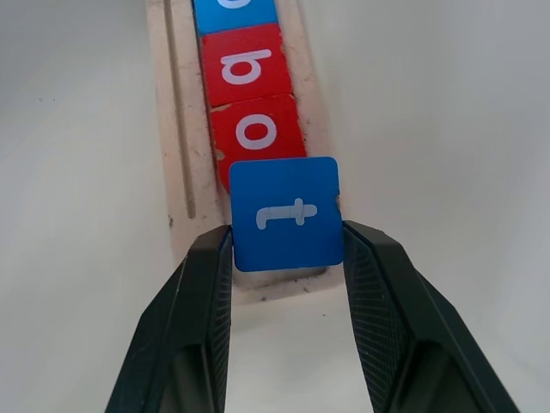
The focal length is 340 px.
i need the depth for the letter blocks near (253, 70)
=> 0.12 meters
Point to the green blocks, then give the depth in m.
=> not in this picture
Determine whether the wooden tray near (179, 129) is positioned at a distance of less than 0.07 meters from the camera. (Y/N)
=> N
